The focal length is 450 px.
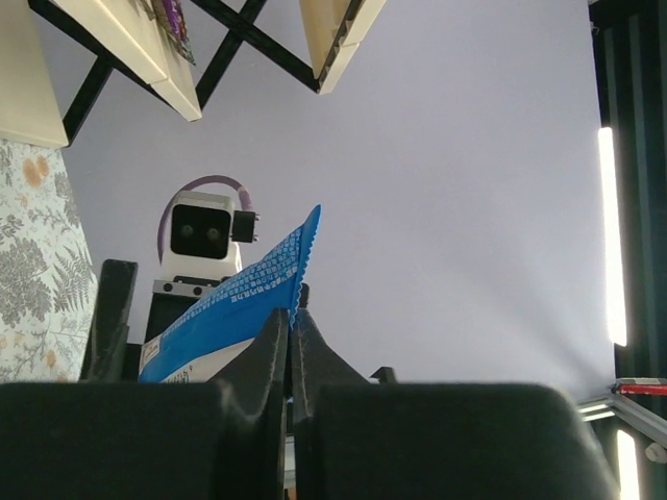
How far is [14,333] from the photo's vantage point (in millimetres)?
464

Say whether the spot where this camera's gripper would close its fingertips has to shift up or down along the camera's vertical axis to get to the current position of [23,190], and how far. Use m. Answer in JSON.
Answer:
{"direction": "up", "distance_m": 0.098}

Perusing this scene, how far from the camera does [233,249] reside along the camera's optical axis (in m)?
0.33

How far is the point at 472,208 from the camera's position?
86.8cm

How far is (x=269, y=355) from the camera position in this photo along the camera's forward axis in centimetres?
9.8

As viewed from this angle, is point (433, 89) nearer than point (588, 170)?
Yes

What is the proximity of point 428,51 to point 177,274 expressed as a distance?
677mm

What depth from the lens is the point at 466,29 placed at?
0.81m

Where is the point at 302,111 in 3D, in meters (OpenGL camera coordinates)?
(-0.056, 0.244, -0.793)

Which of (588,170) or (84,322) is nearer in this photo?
(84,322)

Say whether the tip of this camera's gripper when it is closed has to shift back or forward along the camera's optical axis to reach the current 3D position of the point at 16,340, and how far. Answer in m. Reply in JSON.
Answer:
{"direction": "forward", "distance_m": 0.319}

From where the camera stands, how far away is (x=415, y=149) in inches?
32.81

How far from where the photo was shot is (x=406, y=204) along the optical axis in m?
0.85

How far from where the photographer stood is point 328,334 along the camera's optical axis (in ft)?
2.85

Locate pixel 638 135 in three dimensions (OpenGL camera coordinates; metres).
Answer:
(0.756, 0.284, -1.172)

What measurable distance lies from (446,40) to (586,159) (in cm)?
35.1

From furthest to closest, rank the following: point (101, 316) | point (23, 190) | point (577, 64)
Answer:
point (577, 64), point (23, 190), point (101, 316)

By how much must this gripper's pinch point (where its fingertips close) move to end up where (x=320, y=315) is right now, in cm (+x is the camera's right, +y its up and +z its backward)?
(-1.2, -10.4, -70.9)

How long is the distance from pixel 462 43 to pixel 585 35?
23.1 cm

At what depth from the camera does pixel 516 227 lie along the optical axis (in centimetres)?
88.6

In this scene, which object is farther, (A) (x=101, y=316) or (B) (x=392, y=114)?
(B) (x=392, y=114)

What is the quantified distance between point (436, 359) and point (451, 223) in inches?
10.75

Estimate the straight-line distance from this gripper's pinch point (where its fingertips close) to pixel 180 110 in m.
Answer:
0.51

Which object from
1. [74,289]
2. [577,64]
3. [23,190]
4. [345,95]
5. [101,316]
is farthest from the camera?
[577,64]

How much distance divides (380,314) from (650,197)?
0.76m

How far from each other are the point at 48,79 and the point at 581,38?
90.2 cm

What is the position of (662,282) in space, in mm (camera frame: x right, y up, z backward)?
(765, -77, -1099)
